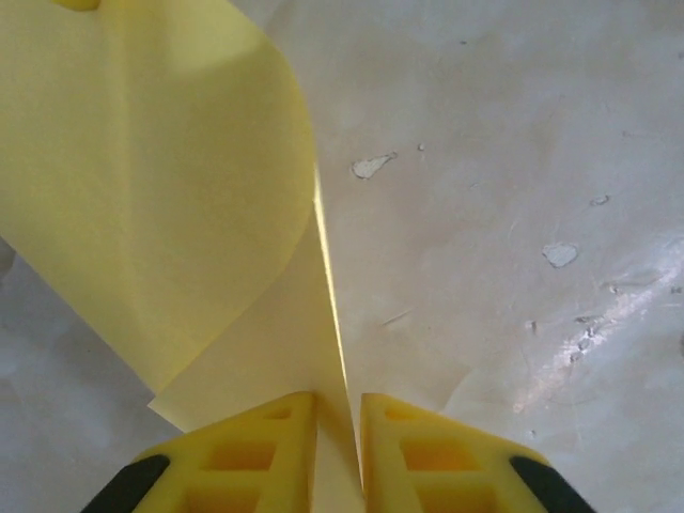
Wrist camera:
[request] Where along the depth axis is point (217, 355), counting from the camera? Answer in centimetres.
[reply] 12.5 centimetres or so.
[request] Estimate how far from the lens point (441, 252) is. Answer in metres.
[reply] Looks like 0.113 metres.
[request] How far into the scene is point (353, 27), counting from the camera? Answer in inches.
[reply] Its depth is about 4.5 inches.
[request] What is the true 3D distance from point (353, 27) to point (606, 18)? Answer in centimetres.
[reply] 6.2 centimetres or so.
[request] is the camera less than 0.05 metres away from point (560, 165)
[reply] No
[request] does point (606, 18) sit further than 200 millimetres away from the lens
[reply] No
